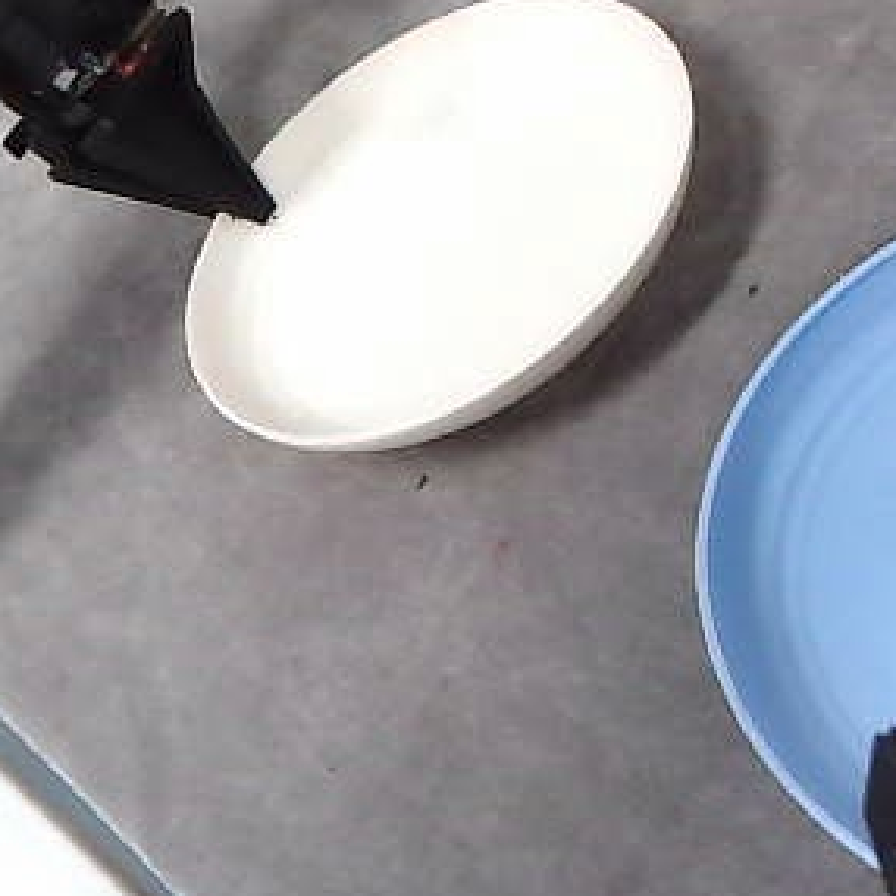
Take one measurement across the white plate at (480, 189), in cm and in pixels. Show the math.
True size ≈ 18.9 cm
Edge pixels: (244, 427), (649, 22)
Apparent size = √((649 − 244)² + (427 − 22)²) = 573 px
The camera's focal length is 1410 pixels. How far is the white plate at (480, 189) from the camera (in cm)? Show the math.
Depth = focal length × true size / apparent size = 1410 × 18.9 / 573 = 46.5 cm
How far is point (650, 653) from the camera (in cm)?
39.6
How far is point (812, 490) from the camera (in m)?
0.379
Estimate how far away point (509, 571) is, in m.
0.434
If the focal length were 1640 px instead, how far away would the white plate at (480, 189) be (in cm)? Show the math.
Depth = focal length × true size / apparent size = 1640 × 18.9 / 573 = 54.1 cm
